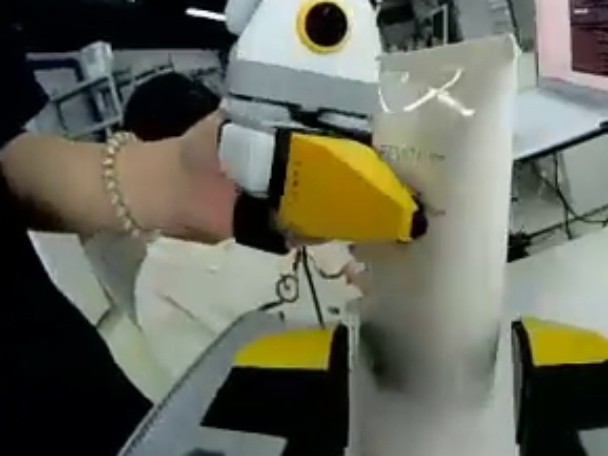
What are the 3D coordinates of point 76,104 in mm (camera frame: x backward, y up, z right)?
(-4754, 1268, -2827)

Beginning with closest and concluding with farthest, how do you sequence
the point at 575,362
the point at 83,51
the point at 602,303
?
the point at 575,362 < the point at 602,303 < the point at 83,51

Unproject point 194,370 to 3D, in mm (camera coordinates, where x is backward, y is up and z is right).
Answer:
(-270, -92, -73)

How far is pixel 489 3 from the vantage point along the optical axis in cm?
476.9

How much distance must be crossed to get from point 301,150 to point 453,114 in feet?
0.142

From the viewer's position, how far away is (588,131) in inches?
19.87

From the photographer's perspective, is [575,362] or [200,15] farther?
[200,15]

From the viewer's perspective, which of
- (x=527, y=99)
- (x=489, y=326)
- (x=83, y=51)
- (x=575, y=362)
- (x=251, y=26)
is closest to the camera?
(x=575, y=362)

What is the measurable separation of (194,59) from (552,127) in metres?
5.667

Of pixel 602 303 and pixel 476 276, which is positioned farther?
pixel 602 303

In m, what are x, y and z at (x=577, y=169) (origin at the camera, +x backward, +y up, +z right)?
(-1.811, 0.243, 1.283)

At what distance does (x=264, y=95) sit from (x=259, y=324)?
0.577ft

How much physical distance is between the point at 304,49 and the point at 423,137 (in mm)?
118

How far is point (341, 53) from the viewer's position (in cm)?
20.4

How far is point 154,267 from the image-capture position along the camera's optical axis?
679 millimetres

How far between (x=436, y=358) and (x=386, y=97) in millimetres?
74

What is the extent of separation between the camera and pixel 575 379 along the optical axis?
0.075 meters

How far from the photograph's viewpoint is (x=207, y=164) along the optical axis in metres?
0.247

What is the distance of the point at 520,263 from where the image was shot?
0.524 meters

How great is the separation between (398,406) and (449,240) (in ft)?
0.170

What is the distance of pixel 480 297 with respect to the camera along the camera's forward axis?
0.320 ft

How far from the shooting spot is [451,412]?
0.108 meters

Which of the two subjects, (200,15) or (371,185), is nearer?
(371,185)
